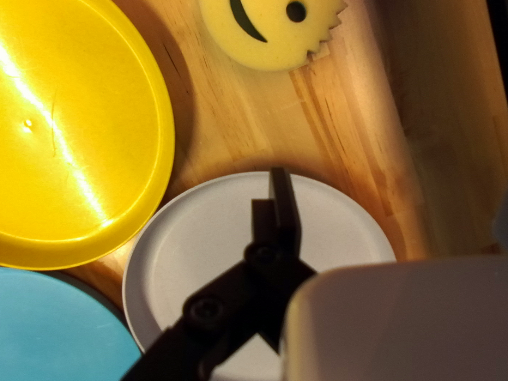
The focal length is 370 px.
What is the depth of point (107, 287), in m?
0.365
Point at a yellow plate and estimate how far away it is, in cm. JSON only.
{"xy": [41, 130], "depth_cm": 30.9}
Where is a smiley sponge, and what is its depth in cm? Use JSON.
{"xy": [267, 32], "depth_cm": 28.4}
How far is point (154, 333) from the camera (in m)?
0.372
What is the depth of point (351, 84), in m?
0.298
